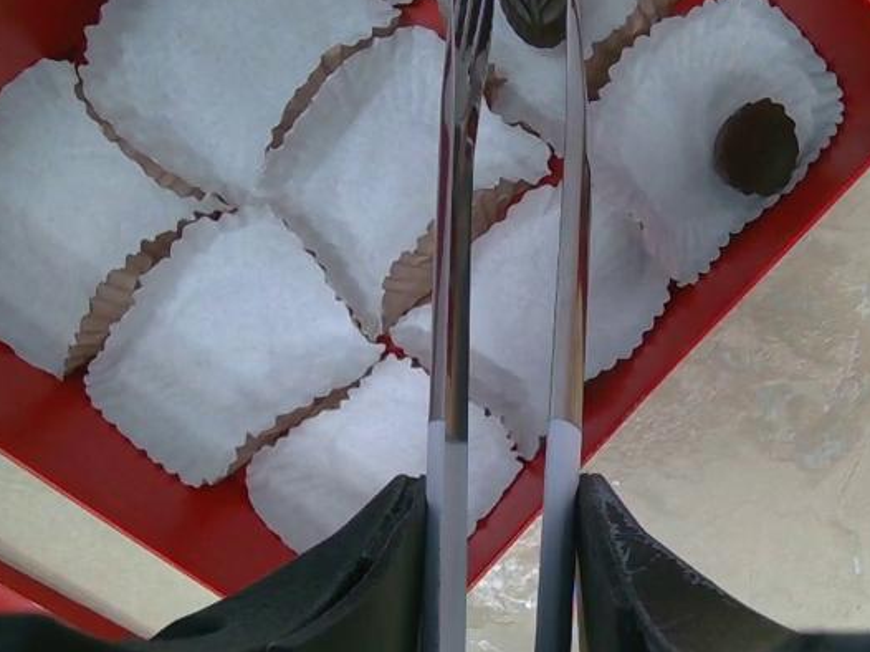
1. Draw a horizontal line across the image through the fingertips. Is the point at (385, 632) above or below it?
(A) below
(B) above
(A)
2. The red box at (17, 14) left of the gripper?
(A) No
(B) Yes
(B)
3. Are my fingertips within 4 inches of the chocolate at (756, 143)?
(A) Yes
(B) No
(B)
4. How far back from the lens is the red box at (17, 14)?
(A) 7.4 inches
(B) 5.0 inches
(A)
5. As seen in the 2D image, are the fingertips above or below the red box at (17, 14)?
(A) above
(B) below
(B)
